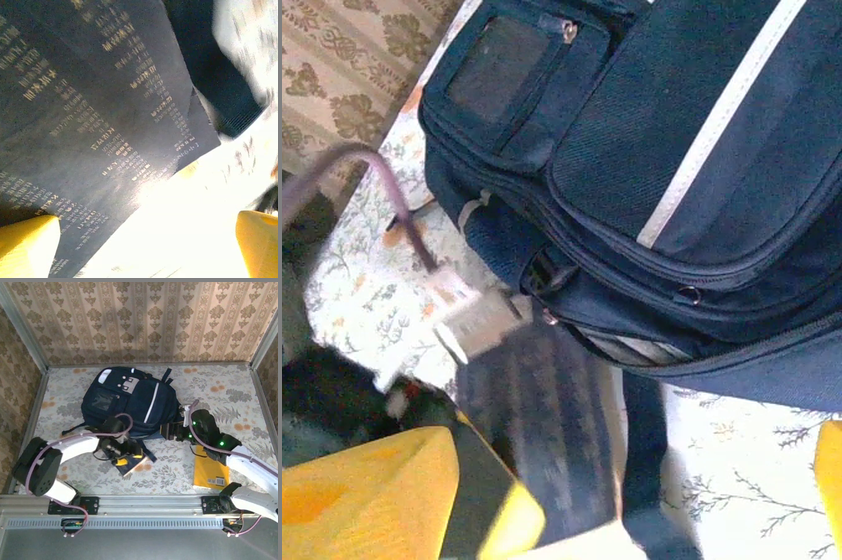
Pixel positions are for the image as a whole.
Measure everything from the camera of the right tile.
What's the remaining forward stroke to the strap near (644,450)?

13.7 centimetres.

